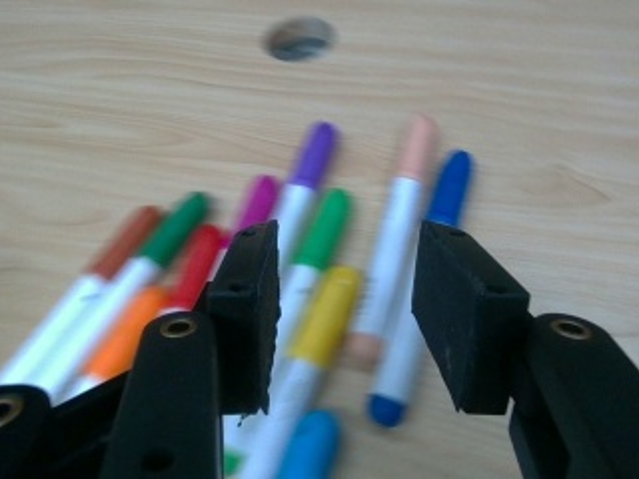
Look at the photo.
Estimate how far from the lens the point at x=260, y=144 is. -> roughly 10.1 in
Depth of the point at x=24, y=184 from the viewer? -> roughly 10.4 in
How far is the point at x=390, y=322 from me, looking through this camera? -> roughly 7.2 in
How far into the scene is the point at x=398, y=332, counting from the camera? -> roughly 7.0 in
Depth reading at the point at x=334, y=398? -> roughly 7.1 in
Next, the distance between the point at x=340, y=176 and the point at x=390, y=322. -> roughly 3.5 in
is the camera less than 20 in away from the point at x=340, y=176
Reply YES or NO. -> YES
